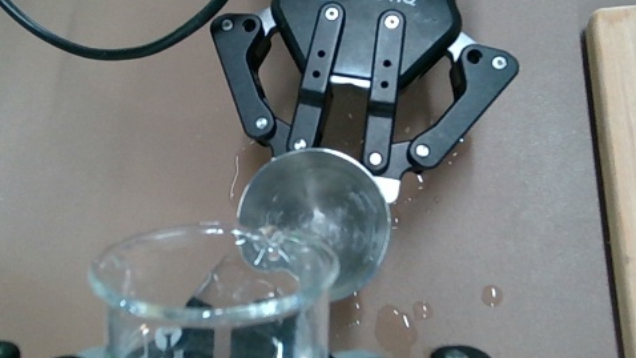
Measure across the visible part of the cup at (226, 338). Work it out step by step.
True span ~ 4.9 cm
Edge pixels: (108, 338), (326, 338)
Apparent span = 326 - 108 = 218 px
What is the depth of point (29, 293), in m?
0.34
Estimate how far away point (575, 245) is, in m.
0.25
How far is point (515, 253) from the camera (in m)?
0.26
